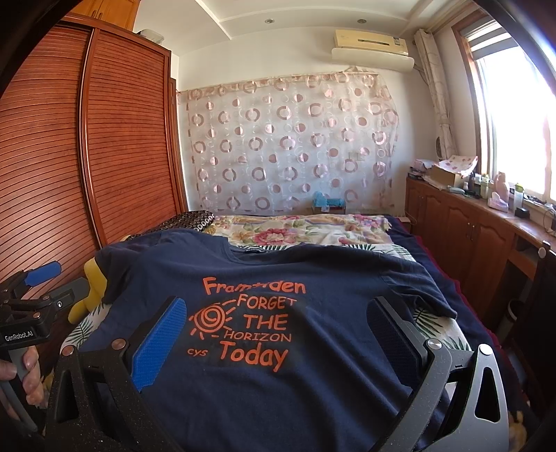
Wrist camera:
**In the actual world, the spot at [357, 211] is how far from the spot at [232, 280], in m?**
1.89 meters

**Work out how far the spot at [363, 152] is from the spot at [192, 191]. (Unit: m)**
1.86 meters

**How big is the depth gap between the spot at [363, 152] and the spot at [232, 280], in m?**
1.44 meters

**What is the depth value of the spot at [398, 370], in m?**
0.07 meters

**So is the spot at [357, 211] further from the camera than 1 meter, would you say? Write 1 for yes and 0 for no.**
1

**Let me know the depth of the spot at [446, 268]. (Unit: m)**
1.21 meters

